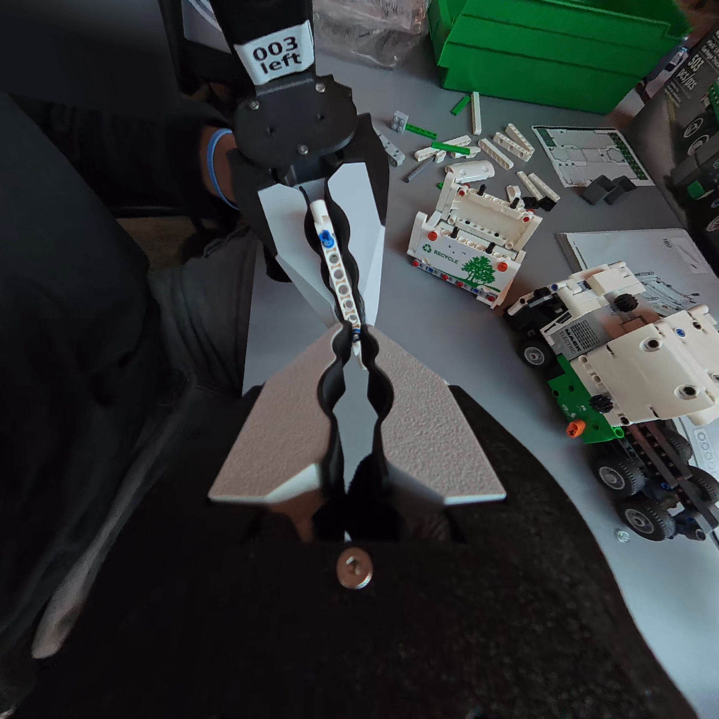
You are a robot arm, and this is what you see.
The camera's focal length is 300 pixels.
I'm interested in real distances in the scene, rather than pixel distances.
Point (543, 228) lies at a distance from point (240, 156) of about 33cm.
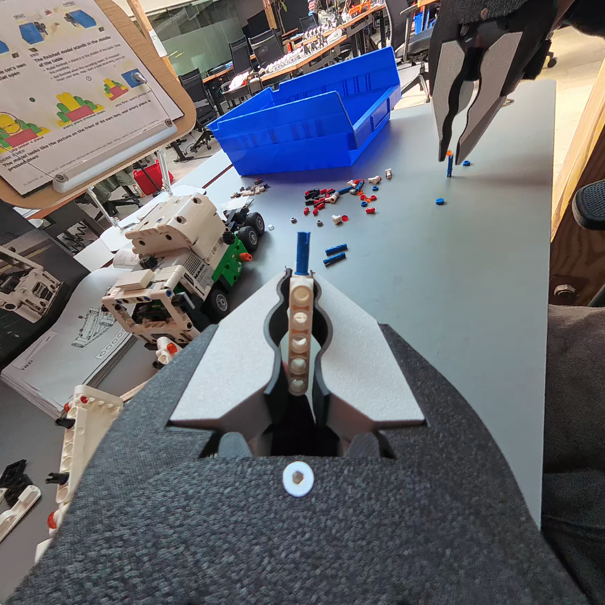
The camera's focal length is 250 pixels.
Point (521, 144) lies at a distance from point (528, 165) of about 5cm.
